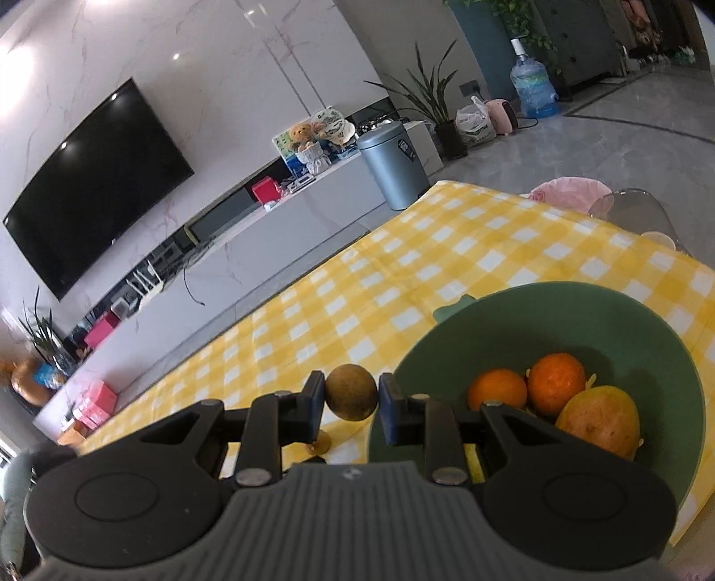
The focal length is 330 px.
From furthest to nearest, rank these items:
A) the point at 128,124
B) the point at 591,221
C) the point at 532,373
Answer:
1. the point at 128,124
2. the point at 591,221
3. the point at 532,373

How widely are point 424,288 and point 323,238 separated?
1409mm

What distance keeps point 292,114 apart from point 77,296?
178.9 cm

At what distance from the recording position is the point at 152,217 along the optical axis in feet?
5.41

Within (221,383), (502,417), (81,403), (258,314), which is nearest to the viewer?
(502,417)

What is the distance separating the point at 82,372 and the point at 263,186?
1701 mm

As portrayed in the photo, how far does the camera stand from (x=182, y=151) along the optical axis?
1553 mm

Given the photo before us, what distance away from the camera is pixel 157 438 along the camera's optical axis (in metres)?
0.07

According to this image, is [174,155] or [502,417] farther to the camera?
[174,155]

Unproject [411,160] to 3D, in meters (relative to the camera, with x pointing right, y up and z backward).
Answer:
(0.281, 0.661, -1.475)

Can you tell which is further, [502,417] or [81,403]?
[81,403]

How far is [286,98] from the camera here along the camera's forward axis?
1613 mm

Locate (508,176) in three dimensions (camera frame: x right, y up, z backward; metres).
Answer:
(0.744, 0.588, -1.400)

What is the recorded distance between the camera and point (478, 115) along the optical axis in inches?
67.58

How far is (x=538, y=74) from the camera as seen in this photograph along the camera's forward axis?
1561 mm

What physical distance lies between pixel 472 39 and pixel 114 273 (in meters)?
2.82

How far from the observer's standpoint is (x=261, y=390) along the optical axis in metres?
0.41

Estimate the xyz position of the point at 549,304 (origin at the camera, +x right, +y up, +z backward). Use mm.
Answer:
(139, -3, -208)

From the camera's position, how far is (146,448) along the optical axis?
5.5 centimetres

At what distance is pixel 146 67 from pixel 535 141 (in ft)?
7.35

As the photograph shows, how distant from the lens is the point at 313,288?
539 millimetres

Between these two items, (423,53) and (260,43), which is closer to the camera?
(260,43)

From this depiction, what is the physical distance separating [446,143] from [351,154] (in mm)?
595
